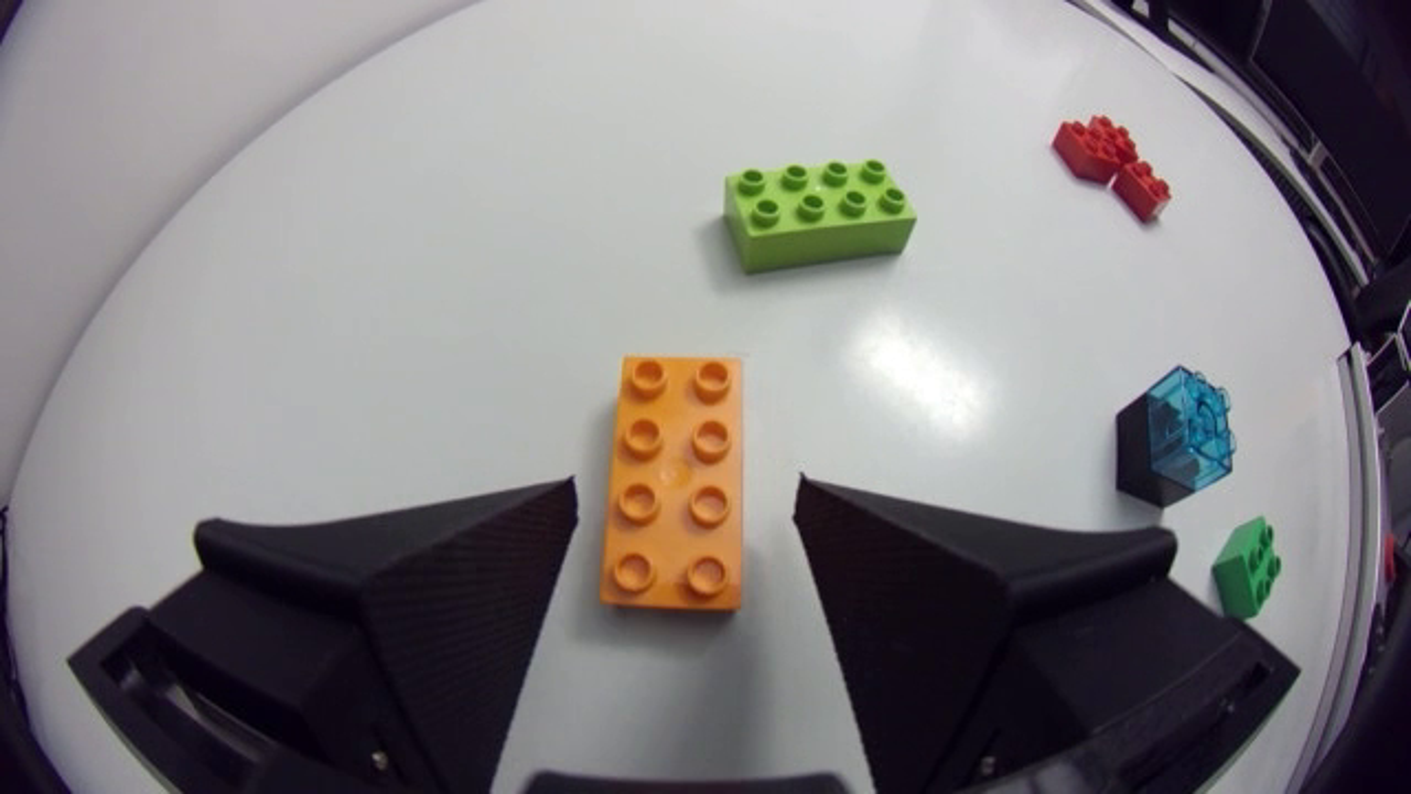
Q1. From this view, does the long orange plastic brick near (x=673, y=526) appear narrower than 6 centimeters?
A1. yep

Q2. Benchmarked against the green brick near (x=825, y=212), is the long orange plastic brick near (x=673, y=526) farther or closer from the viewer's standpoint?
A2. closer

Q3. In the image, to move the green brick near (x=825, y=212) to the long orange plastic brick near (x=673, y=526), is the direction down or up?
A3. down

